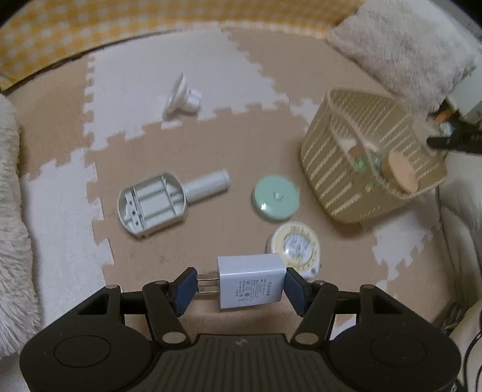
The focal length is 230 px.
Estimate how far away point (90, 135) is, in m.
0.220
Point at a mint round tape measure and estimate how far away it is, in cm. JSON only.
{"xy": [276, 199], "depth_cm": 22.5}
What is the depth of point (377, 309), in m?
0.080
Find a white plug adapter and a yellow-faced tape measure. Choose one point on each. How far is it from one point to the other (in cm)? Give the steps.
White plug adapter: pixel (251, 280), depth ≈ 13.8 cm
Yellow-faced tape measure: pixel (297, 241), depth ≈ 21.1 cm
Offset in the image plane ≈ 5.0 cm
Depth offset = 21.1 - 13.8 = 7.3 cm
Straight-line distance = √(offset in the image plane² + depth offset²) = √(5.0² + 7.3²) = 8.8 cm
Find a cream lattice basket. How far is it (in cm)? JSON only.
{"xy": [346, 193], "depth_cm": 19.6}
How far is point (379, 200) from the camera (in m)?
0.172
